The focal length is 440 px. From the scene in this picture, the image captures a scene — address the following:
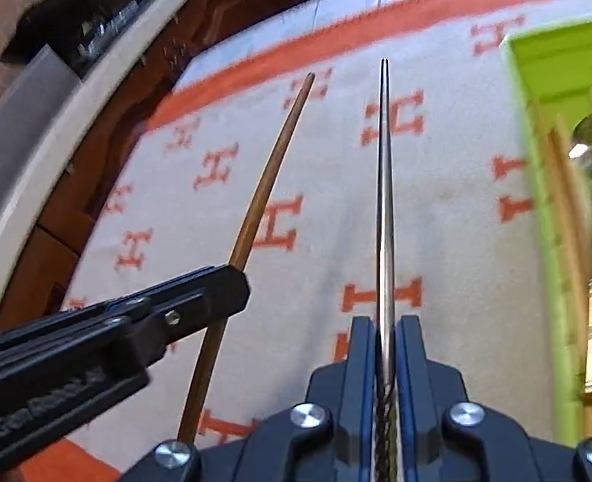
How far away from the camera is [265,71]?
44.9 cm

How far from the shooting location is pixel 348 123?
313 millimetres

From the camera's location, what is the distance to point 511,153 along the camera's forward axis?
0.22 meters

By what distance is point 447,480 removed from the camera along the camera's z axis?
6.7cm

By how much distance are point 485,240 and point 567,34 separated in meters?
0.13

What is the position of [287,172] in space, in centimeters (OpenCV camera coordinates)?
(-0.7, -5.1, 32.3)

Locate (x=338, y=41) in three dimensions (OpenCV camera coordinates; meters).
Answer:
(0.036, -0.197, 0.399)

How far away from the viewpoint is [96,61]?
65.5 cm

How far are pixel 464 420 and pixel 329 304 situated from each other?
0.16 m

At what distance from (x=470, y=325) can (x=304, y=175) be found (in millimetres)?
169

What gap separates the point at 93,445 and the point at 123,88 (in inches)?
21.02

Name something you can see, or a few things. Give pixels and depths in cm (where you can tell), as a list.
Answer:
- metal chopstick (384, 188)
- green utensil tray (539, 181): 14.7 cm

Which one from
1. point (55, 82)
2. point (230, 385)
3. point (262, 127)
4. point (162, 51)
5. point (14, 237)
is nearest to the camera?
point (230, 385)

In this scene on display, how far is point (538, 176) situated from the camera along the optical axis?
149 millimetres

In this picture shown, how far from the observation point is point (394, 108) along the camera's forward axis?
0.29m

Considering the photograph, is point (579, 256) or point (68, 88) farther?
point (68, 88)

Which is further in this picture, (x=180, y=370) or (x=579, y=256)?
(x=180, y=370)

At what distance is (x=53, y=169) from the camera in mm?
514
